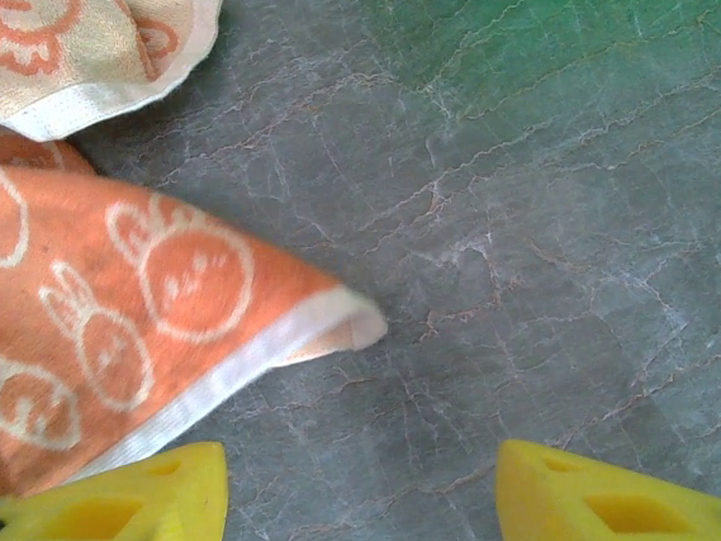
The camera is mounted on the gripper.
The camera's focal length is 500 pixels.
the point at (359,489) depth from viewpoint: 21.2 cm.
measured depth of the point at (289,95): 22.7 cm.
the point at (550,388) z-depth: 20.9 cm.
distance between the point at (465,231) and the point at (359,489): 12.1 cm.
the point at (691,153) depth from viewpoint: 21.1 cm.
camera range to the point at (465,231): 21.7 cm.
